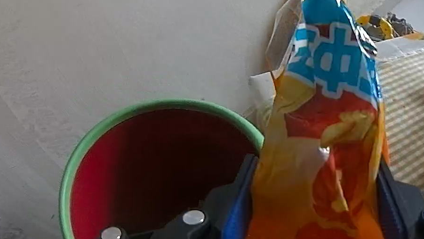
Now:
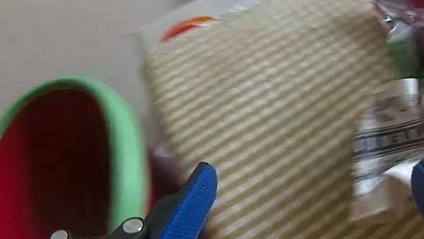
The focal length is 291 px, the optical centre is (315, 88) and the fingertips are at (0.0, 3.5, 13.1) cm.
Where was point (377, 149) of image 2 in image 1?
out of view
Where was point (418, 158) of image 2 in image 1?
out of view
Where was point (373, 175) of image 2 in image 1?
out of view
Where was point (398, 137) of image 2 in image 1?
out of view
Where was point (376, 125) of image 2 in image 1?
out of view
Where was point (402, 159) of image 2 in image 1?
out of view
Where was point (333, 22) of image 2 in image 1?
[409, 96]
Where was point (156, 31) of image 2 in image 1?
[268, 80]
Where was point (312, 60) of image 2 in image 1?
[396, 121]
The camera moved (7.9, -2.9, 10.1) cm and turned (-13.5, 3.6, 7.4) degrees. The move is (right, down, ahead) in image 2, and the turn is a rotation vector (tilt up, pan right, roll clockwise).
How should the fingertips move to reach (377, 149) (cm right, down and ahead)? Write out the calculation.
Same point in image 1: out of view, so can't triangulate
Depth: about 17.4 cm
Right of the camera: about 3.8 cm
Down from the camera: about 3.8 cm
From the fingertips = (right, down, depth) - fingertips = (3.8, 3.8, 17.4) - (0.0, 3.5, 13.1) = (3.8, 0.3, 4.3) cm
Would closing now pinch that exact spot? no
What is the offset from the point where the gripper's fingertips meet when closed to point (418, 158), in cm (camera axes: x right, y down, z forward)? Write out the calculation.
Same point in image 1: out of view, so can't triangulate
Depth: about 16.9 cm
Right of the camera: about 6.4 cm
Down from the camera: about 4.4 cm
From the fingertips = (right, down, depth) - fingertips = (6.4, 4.4, 16.9) - (0.0, 3.5, 13.1) = (6.4, 0.9, 3.8) cm
Would closing now pinch that exact spot? no
